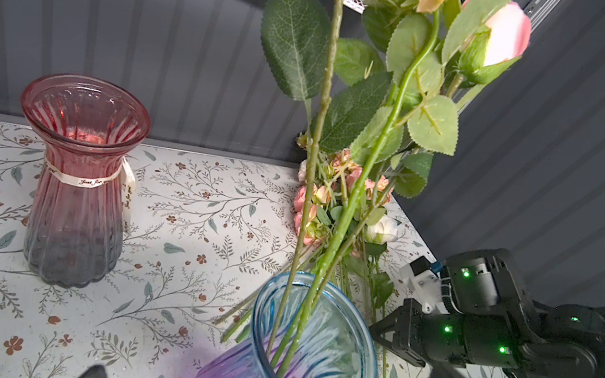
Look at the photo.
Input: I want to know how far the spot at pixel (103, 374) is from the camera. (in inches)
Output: Roughly 3.3 in.
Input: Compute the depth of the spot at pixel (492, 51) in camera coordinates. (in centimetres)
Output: Around 25.8 cm.
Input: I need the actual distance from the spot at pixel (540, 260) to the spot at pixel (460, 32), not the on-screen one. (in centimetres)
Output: Around 68.5 cm, point to point.
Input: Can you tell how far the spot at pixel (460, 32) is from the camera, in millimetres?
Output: Close to 215 mm.
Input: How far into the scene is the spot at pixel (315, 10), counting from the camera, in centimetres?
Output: 19.6 cm, roughly.
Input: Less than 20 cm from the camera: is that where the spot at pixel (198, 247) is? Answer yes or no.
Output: no
